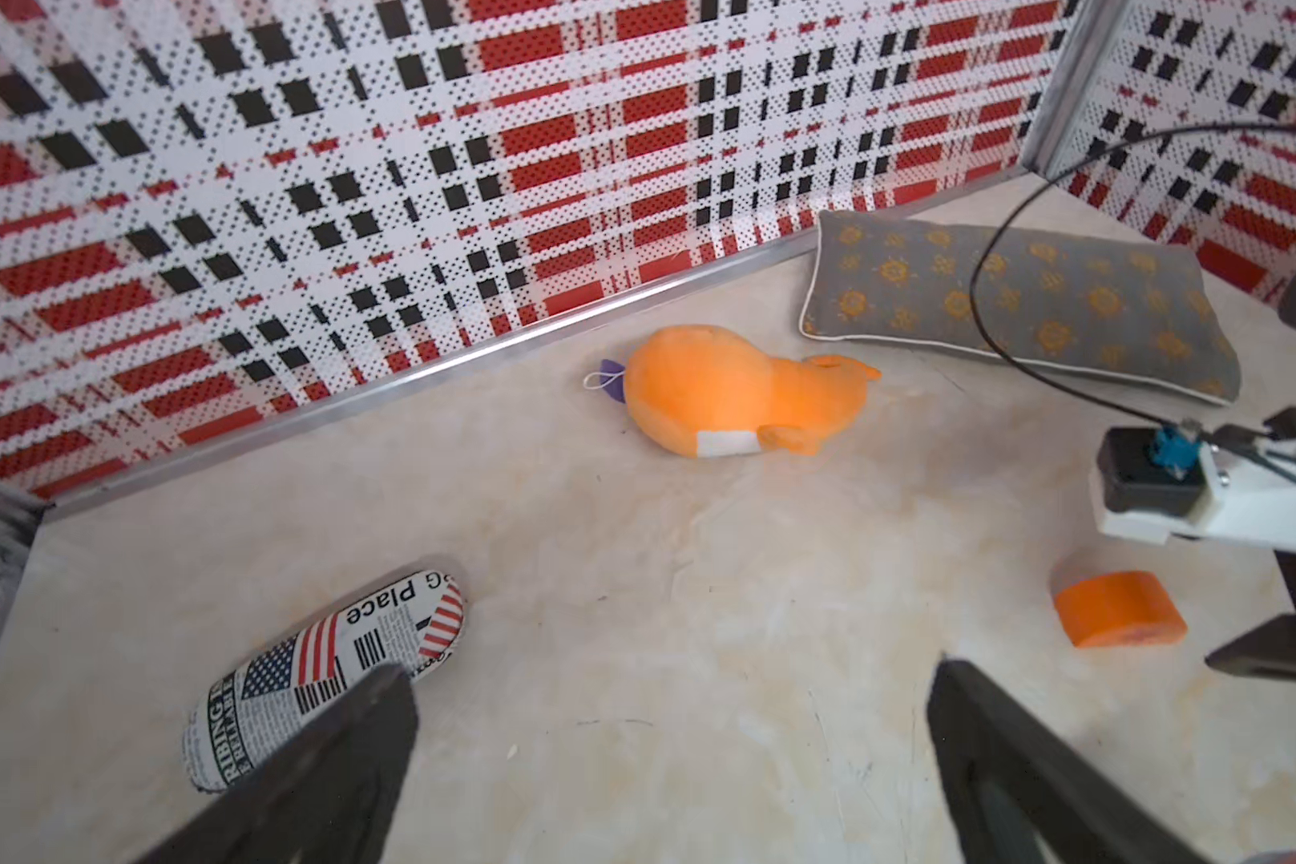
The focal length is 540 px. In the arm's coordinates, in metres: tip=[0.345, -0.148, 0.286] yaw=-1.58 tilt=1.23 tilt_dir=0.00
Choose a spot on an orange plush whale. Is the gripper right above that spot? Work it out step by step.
Orange plush whale: pixel (717, 398)
Going straight down, the gripper lands at: (689, 856)
Offset right in the picture ≈ 0.029 m
Offset up in the picture ≈ 0.238 m
Picture right, in the arm's axes = (cos(yaw), sin(yaw)) = (cos(-1.58), sin(-1.58)) = (-0.009, -1.000)
Picture up, in the arm's axes = (-sin(yaw), cos(yaw)) = (1.000, -0.009)
Move = offset right × picture right + offset up × picture up = 0.029 × (-0.009, -1.000) + 0.238 × (1.000, -0.009) = (0.238, -0.031) m
New position = tip + move = (0.345, -0.148) + (0.238, -0.031) = (0.583, -0.179) m
Distance to move = √(0.238² + (-0.031)²) = 0.240 m
Lined up (within 0.02 m)? 0.240 ≥ 0.02, so no
